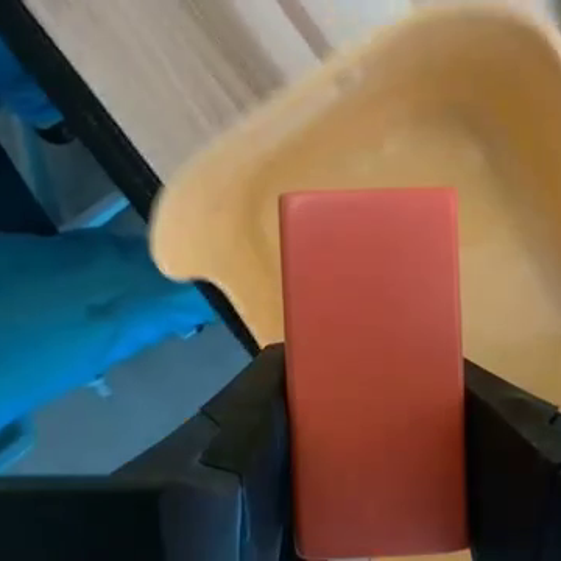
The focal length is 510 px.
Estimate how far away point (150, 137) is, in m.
0.245
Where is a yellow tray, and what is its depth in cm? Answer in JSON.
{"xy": [558, 312], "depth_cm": 22.3}
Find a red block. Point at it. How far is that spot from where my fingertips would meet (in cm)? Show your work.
Where the fingertips would meet: pixel (365, 372), depth ≈ 10.9 cm
Red block: pixel (373, 366), depth ≈ 8.4 cm
Forward = object depth - fingertip depth = 8.4 - 10.9 = -2.5 cm
Right of the fingertips ≈ -0.1 cm
Down from the fingertips ≈ -0.5 cm
Distance = √(forward² + right² + down²) = √((-2.5)² + (-0.1)² + (-0.5)²) = 2.6 cm
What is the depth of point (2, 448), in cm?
56.3
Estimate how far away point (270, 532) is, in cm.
7.5
